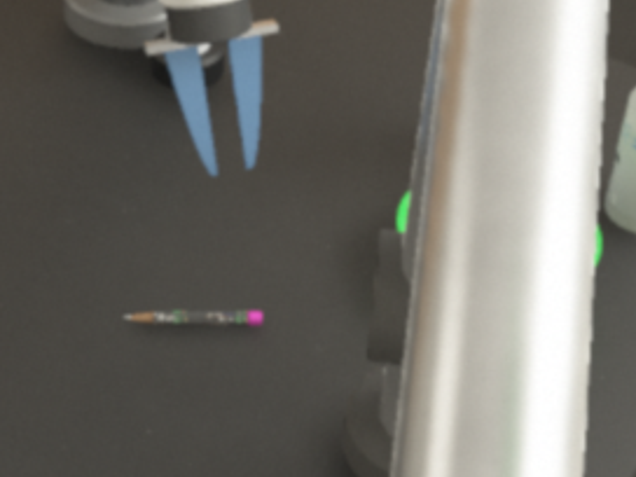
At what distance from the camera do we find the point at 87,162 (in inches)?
53.87

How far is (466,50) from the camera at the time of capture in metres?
0.62

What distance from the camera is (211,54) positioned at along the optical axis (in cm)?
144.8

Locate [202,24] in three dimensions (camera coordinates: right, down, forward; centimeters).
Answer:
(-8.3, -15.2, 107.3)

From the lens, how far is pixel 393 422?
43.10 inches

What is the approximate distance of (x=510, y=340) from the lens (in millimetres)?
553

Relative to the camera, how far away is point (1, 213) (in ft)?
4.29

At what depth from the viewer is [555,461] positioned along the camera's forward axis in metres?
0.54

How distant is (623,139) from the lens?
131.4 centimetres
